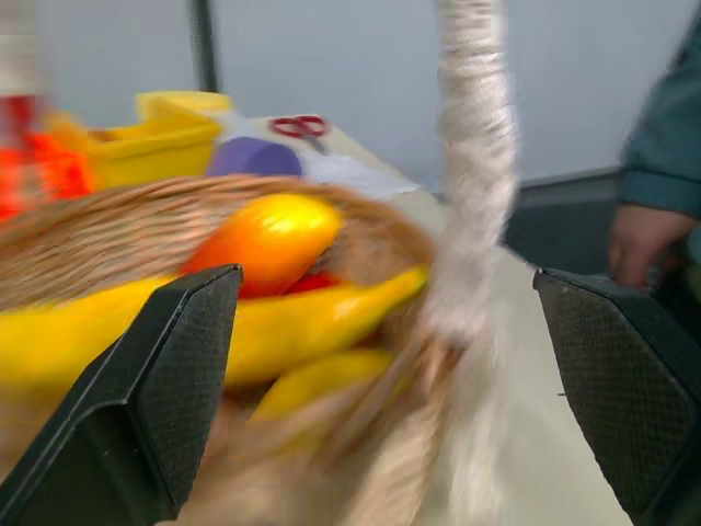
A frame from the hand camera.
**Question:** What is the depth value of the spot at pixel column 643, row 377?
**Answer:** about 6.5 centimeters

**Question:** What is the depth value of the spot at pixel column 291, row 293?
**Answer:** about 24.6 centimeters

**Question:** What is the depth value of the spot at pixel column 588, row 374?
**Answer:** about 8.0 centimeters

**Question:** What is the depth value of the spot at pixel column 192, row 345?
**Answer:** about 7.4 centimeters

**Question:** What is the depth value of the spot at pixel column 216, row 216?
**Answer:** about 27.8 centimeters

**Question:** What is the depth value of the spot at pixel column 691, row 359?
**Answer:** about 6.1 centimeters

